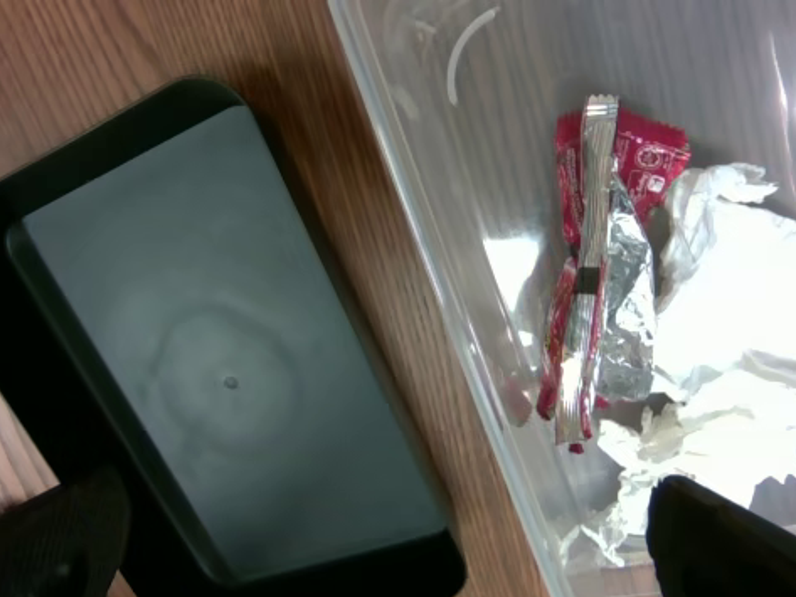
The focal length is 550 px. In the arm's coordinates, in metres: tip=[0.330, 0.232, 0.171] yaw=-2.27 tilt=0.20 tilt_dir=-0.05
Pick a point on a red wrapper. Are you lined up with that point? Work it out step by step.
Red wrapper: at (652, 153)
Where the gripper would land: (432, 269)
Offset right in the picture ≈ 0.080 m
Offset up in the picture ≈ 0.056 m
Picture right, in the arm's axes = (cos(yaw), sin(yaw)) = (cos(-2.27), sin(-2.27)) = (-0.644, -0.765)
Picture up, in the arm's axes = (-sin(yaw), cos(yaw)) = (0.765, -0.644)
Move = offset right · picture right + offset up · picture up = 0.080 · (-0.644, -0.765) + 0.056 · (0.765, -0.644) = (-0.009, -0.097) m
Target = tip + move = (0.330, 0.232) + (-0.009, -0.097) = (0.321, 0.135) m
Length of the move = √((-0.009)² + (-0.097)²) = 0.097 m
Lined up (within 0.02 m)? 0.097 ≥ 0.02, so no
